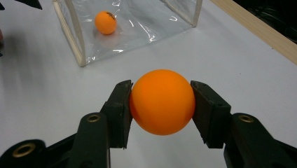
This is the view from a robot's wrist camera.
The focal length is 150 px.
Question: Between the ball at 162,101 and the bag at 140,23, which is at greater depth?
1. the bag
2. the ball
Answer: 1.

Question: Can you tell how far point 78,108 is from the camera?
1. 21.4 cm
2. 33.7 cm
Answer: 1.

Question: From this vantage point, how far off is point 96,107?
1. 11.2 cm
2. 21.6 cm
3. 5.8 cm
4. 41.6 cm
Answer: 2.

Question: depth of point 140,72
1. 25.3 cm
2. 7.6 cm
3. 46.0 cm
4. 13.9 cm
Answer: 1.

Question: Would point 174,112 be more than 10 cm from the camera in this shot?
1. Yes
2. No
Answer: 2.

